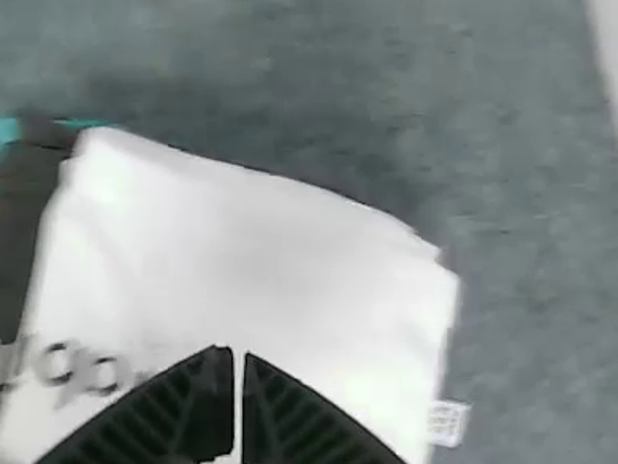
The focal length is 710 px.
> Okay, the spot at (190, 415) versus the spot at (135, 179): which one's closer to the camera?
The spot at (190, 415)
> whats closer to the camera the spot at (189, 398) or the spot at (335, 290)
The spot at (189, 398)
> When you look at this picture and think about how far things are from the camera, which would you say is nearer, the spot at (406, 56) or the spot at (330, 349)?
The spot at (330, 349)
> Okay, the spot at (446, 35) versus the top shirt at (240, 270): which one's closer to the camera?
The top shirt at (240, 270)
> Compute the norm of the vector from the spot at (189, 398) to the top shirt at (240, 270).
12.1 centimetres
> How far is it from the spot at (335, 290) over to the spot at (446, 35)?
18.2 centimetres
